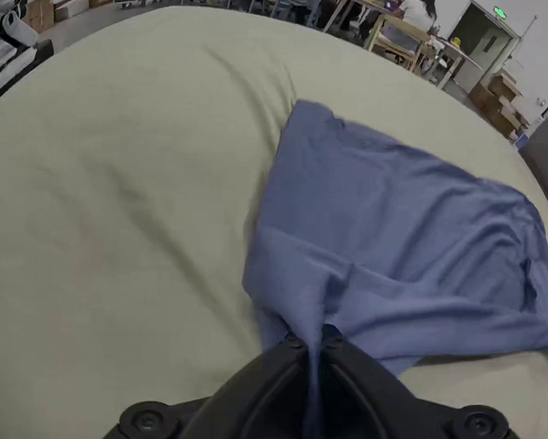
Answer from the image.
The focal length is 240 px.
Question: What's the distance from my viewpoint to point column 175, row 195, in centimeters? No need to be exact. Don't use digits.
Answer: twenty-two centimetres

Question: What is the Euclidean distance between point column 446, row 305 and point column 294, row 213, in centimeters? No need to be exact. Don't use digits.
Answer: sixteen centimetres

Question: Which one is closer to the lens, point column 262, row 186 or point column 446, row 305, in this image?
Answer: point column 446, row 305

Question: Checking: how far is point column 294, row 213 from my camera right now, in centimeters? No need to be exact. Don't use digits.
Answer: twenty-two centimetres

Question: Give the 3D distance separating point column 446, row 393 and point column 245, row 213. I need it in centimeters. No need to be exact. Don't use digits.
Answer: twenty-eight centimetres

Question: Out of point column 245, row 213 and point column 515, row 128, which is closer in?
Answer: point column 245, row 213

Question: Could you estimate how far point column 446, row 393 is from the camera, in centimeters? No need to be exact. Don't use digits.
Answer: fifteen centimetres

